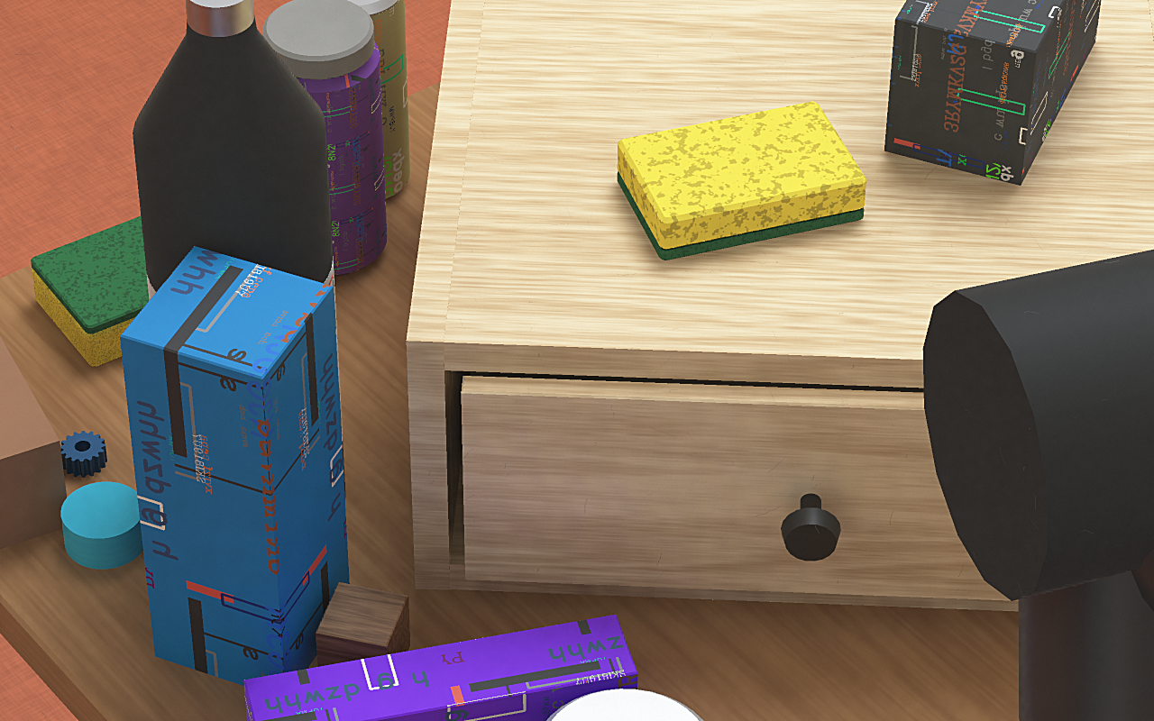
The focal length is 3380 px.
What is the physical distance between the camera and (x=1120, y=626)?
45.58 inches

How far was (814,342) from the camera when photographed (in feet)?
5.069

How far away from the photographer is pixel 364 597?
62.82 inches

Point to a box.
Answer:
(984, 79)

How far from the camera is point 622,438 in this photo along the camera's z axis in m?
1.561

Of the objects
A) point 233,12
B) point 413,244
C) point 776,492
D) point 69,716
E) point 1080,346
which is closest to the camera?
point 1080,346

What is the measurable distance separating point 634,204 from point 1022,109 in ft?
0.623

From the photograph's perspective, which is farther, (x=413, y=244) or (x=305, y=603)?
(x=413, y=244)

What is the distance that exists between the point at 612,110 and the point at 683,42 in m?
0.068

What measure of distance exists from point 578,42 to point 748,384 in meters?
0.195

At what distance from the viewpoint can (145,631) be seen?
64.03 inches

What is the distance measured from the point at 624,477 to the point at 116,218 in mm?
1406

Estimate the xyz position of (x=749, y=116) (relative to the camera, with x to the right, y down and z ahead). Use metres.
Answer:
(0.083, -0.118, 1.632)

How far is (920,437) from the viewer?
1552mm

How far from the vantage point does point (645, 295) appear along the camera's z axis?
1570 millimetres

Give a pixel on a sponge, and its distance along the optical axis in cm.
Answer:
(740,180), 159.4 cm

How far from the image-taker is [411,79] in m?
3.062

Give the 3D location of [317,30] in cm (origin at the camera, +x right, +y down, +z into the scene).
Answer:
(-13.4, -17.1, 174.6)

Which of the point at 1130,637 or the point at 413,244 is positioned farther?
the point at 413,244
